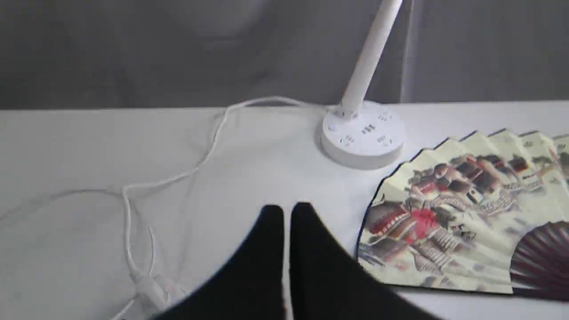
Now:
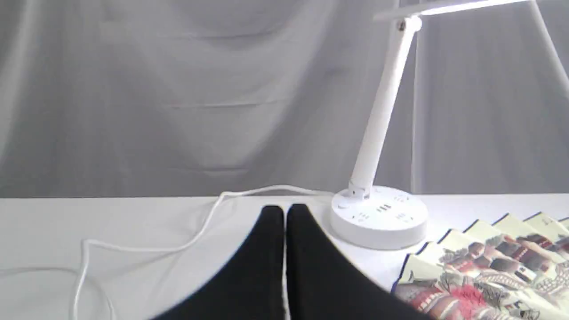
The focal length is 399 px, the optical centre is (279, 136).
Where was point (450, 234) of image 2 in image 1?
[422, 153]
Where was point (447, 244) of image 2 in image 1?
[418, 163]
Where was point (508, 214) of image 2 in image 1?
[476, 131]
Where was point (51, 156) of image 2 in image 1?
[46, 27]
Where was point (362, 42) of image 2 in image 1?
out of view
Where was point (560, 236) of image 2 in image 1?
[514, 156]
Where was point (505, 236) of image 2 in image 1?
[467, 157]
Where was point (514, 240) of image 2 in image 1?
[474, 160]
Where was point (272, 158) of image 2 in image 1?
[269, 29]
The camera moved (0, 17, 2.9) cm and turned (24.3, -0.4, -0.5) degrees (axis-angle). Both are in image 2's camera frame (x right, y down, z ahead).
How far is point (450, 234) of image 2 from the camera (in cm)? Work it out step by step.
Same point in image 1: (422, 153)
Lens distortion: small
With the camera's turn undone = (422, 153) rotated by (-24.3, 0.4, 0.5) degrees = (442, 339)
Disparity in y = 339 − 234 = 105 px
Pixels from centre = 339 − 136 = 203 px
Depth = (focal length × move down − pixels from centre × move ahead) ÷ disparity = (399 × 17 − 203 × 2.9) ÷ 105 = (6783 − 588.7) ÷ 105 = 6194.3 ÷ 105 = 59.0 cm
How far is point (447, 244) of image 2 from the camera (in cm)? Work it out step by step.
Same point in image 1: (418, 163)
Lens distortion: small
With the camera's turn undone = (418, 163) rotated by (-24.3, 0.4, 0.5) degrees = (439, 352)
Disparity in y = 352 − 244 = 108 px
Pixels from centre = 352 − 136 = 216 px
Depth = (focal length × move down − pixels from centre × move ahead) ÷ disparity = (399 × 17 − 216 × 2.9) ÷ 108 = (6783 − 626.4) ÷ 108 = 6156.6 ÷ 108 = 57.0 cm
